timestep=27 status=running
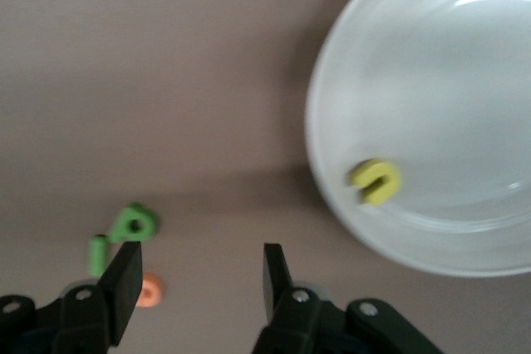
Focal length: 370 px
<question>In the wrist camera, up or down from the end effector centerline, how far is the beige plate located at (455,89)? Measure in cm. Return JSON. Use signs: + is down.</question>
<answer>{"down_cm": -7.6}</answer>
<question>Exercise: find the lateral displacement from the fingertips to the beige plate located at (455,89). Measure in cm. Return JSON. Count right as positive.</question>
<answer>{"right_cm": 13.8}</answer>
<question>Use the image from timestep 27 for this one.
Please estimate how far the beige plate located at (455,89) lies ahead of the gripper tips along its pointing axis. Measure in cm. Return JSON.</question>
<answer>{"value_cm": 4.9}</answer>
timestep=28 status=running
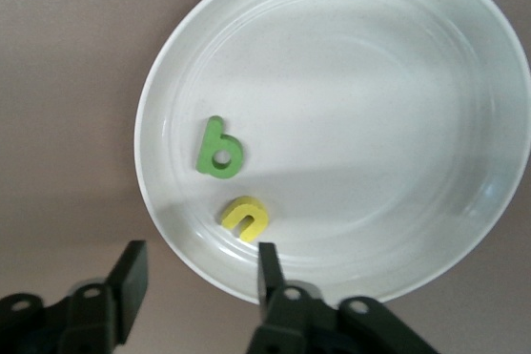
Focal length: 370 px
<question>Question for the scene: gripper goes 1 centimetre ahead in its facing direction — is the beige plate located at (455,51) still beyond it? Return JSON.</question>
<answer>{"value": true}</answer>
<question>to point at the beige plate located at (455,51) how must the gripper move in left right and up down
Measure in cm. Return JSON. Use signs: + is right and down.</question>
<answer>{"right_cm": 12.4, "down_cm": -9.5}</answer>
